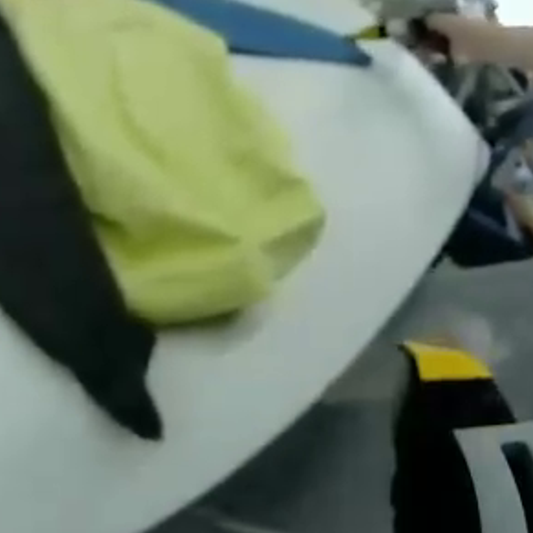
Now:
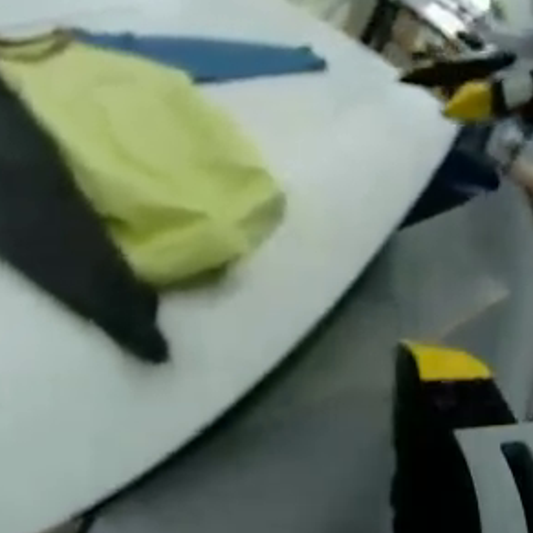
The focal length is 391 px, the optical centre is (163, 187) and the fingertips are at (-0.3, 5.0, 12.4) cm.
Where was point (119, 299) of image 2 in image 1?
[102, 334]
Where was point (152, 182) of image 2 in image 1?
[164, 178]
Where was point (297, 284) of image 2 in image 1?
[320, 333]
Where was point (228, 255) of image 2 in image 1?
[248, 296]
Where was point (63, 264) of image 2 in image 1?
[31, 276]
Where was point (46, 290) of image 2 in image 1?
[4, 308]
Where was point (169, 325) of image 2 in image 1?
[163, 377]
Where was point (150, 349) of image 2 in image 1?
[133, 415]
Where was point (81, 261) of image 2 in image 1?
[57, 273]
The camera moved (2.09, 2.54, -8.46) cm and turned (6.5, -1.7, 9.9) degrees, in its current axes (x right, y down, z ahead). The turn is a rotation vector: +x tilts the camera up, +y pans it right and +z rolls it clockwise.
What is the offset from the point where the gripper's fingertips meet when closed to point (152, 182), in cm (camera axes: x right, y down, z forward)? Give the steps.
In image 1: (164, 178)
Lens distortion: small
Corrected for the turn = (164, 178) rotated by (-6.5, 1.7, -9.9) degrees = (178, 221)
Disparity in y = 221 − 182 = 39 px
Pixels from centre = 221 − 187 = 34 px
Depth = (focal length × move down − pixels from centre × move ahead) ÷ disparity = (391 × 2.54 − 34 × (-8.46)) ÷ 39 = (993.14 − (-287.64)) ÷ 39 = 1280.78 ÷ 39 = 32.8 cm
Right of the camera = (x − centre x) × depth ÷ focal length = (152 − 163) × 32.8 ÷ 391 = -0.9 cm
Down from the camera = (y − centre y) × depth ÷ focal length = (182 − 187) × 32.8 ÷ 391 = -0.4 cm
Offset = (right, down, depth) − fingertips = (-0.9, -0.4, 32.8) − (-0.3, 5.0, 12.4) = (-0.6, -5.4, 20.4) cm
Is that point where the fingertips would close? no
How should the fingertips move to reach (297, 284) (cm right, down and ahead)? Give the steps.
In image 1: (320, 333)
Lens distortion: too large to triangulate
Depth by eye ≈ 32.2 cm
Right of the camera ≈ 11.8 cm
Down from the camera ≈ 8.6 cm
Offset = (right, down, depth) − fingertips = (11.8, 8.6, 32.2) − (-0.3, 5.0, 12.4) = (12.1, 3.6, 19.8) cm
Is that point where the fingertips would close? no
